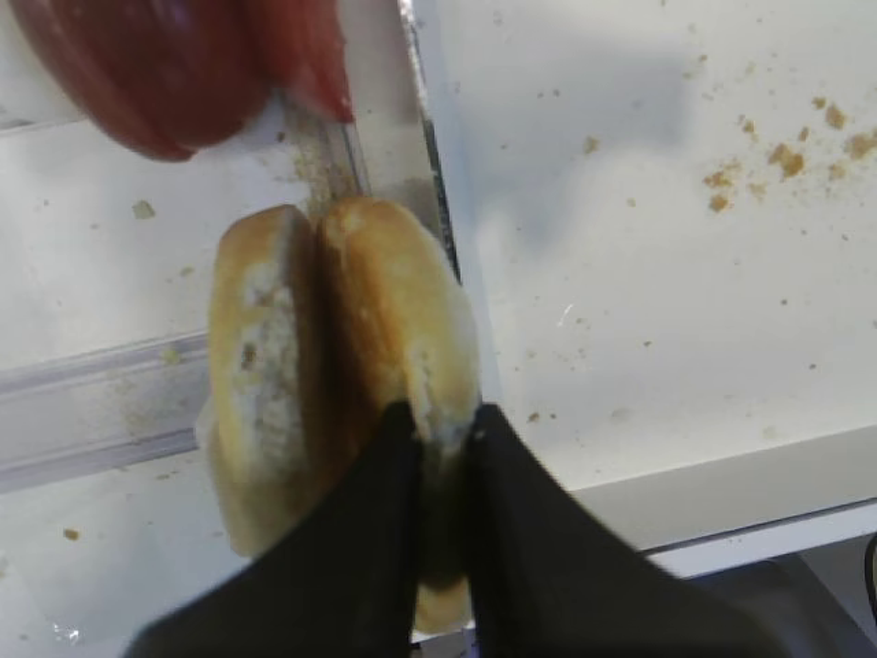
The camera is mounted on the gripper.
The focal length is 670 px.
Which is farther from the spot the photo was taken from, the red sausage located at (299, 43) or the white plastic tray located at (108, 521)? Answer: The white plastic tray
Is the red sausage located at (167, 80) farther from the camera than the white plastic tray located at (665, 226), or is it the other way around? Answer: The white plastic tray
